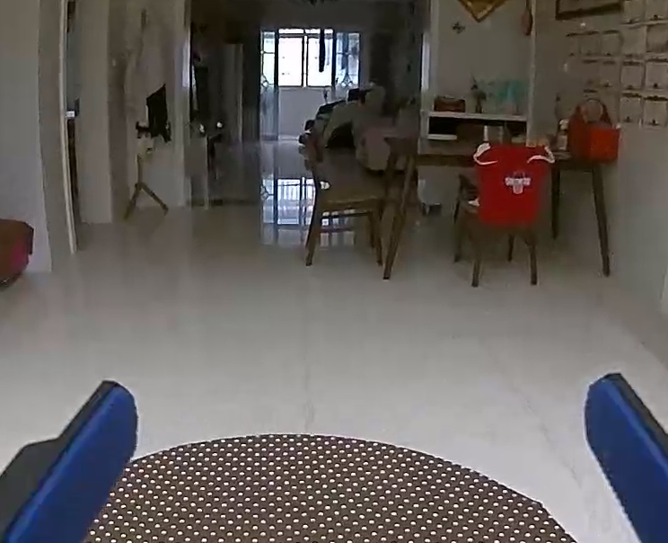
### What's the z-distance of the spot at (317, 63) from the camera?
5.22 m.

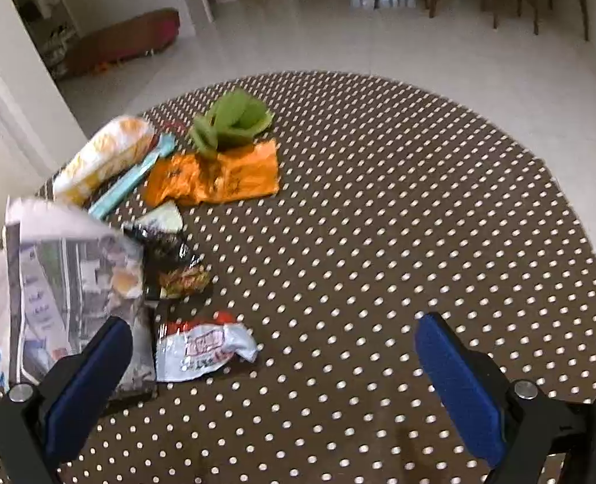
### What's the z-distance of the spot at (525, 20) from the camera?
2.17 m.

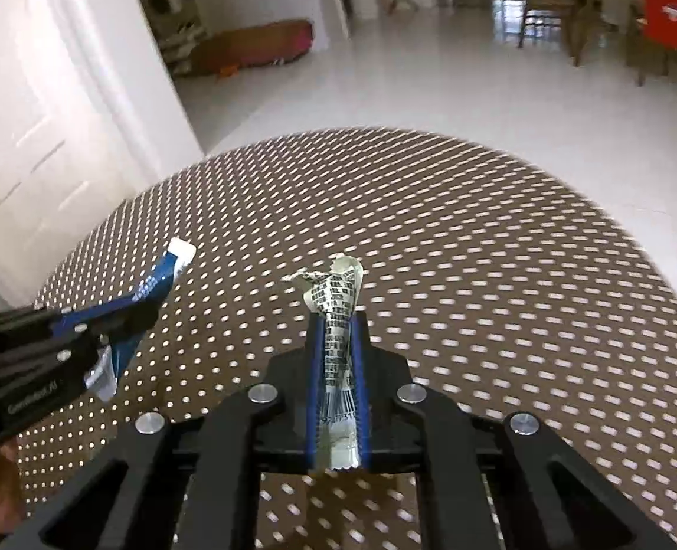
### What's the z-distance of the spot at (351, 206) from the camera?
0.27 m.

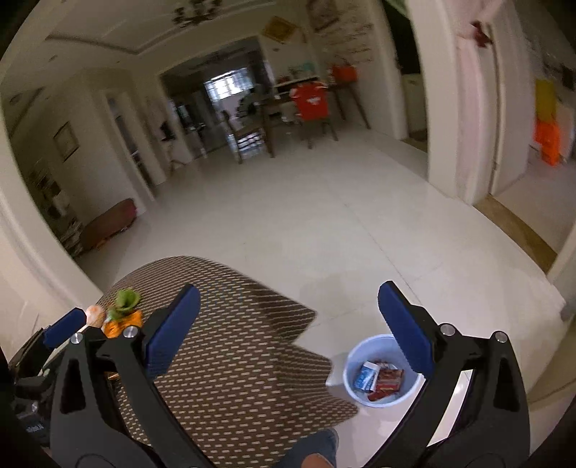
### What's the z-distance of the spot at (399, 128) from the camera?
2.38 m.

